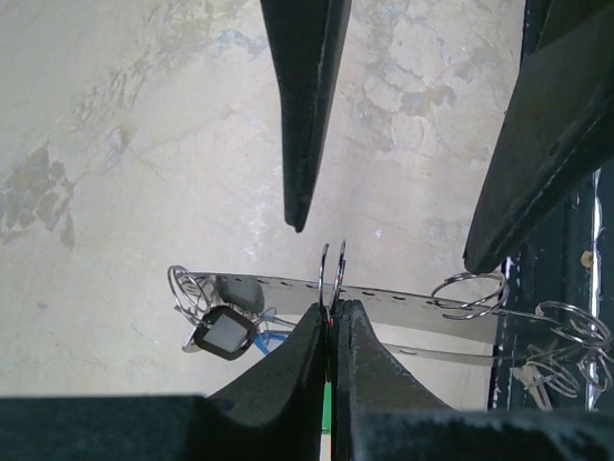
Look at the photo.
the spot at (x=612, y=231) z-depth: 323 millimeters
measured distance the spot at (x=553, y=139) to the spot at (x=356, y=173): 314 millimeters
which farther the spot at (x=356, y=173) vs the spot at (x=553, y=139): The spot at (x=356, y=173)
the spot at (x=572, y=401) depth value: 297 millimeters
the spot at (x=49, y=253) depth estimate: 446 millimeters
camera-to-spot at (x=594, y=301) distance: 311 millimeters
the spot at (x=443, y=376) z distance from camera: 329 millimeters
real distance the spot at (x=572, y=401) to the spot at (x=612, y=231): 125 millimeters
